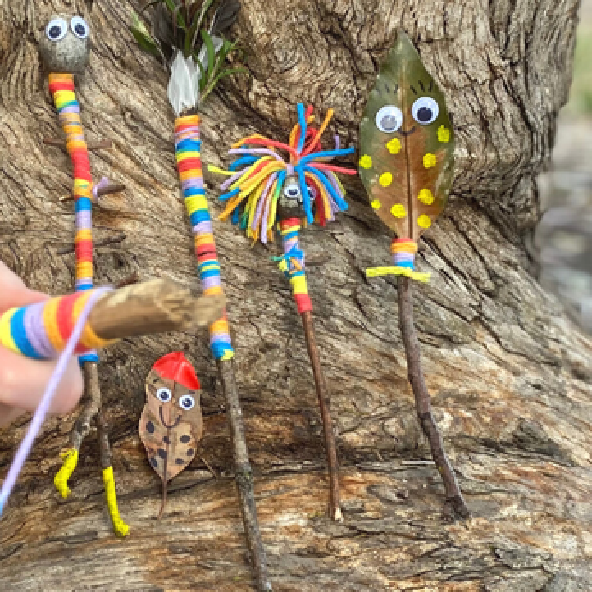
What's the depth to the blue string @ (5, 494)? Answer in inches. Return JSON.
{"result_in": 21.8}
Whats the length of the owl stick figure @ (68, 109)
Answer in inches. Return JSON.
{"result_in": 9.1}
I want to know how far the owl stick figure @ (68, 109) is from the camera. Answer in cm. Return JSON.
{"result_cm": 80.0}
